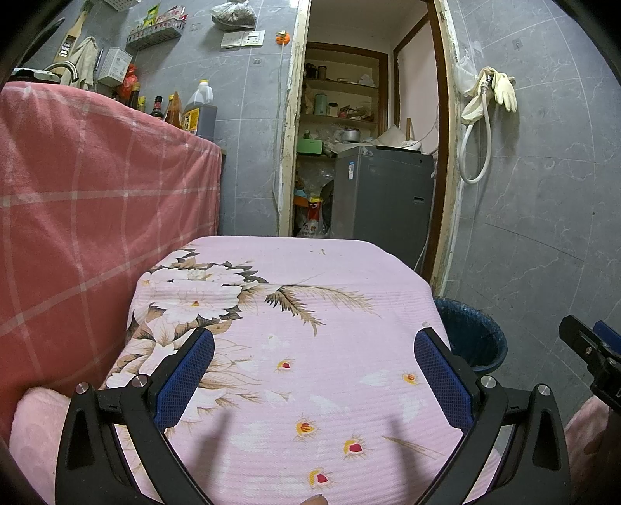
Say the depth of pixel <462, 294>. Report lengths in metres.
0.953

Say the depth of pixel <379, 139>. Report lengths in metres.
1.743

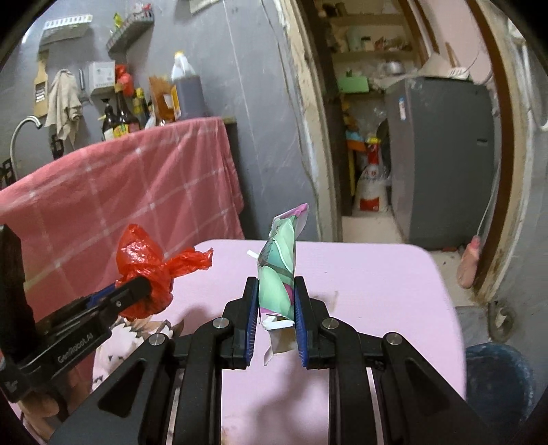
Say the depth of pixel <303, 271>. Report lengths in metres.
0.289

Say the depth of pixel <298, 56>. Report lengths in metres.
0.417

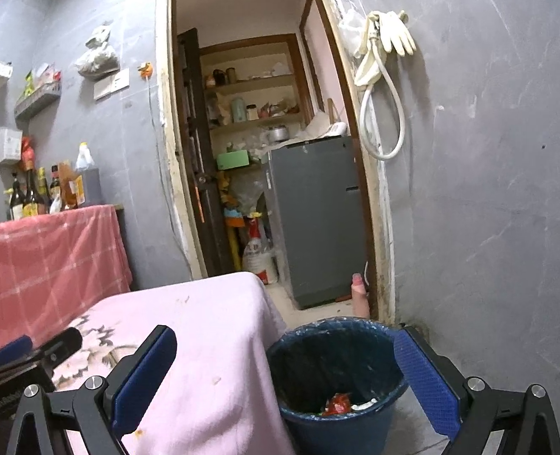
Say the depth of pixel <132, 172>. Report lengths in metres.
0.825

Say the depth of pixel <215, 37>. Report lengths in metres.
1.827

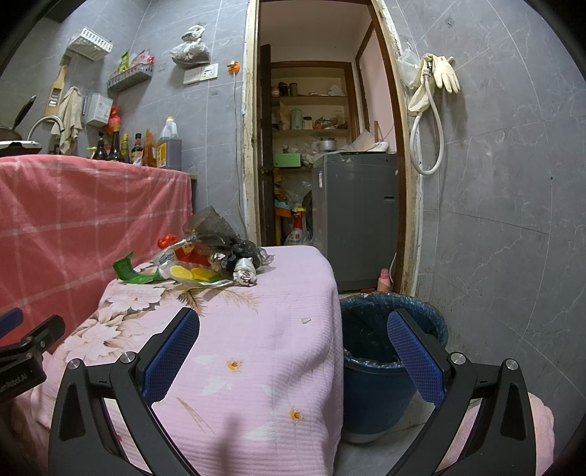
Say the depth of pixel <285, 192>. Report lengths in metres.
2.006

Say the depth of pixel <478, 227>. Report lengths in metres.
0.581

